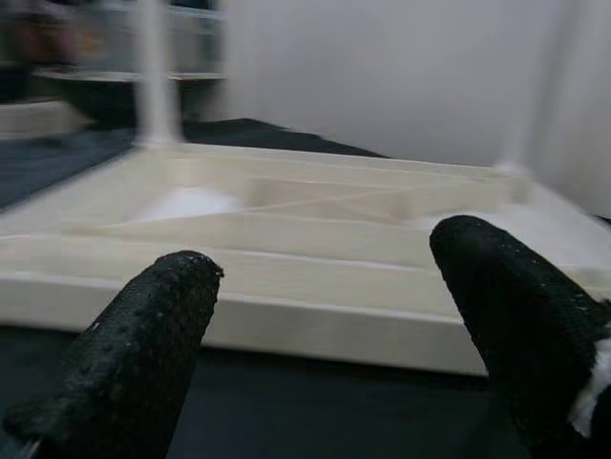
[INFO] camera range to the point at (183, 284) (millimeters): 82
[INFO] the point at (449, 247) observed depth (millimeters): 95
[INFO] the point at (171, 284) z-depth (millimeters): 77
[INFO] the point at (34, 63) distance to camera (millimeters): 902
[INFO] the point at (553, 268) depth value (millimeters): 70
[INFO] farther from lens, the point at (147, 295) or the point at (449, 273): point at (449, 273)
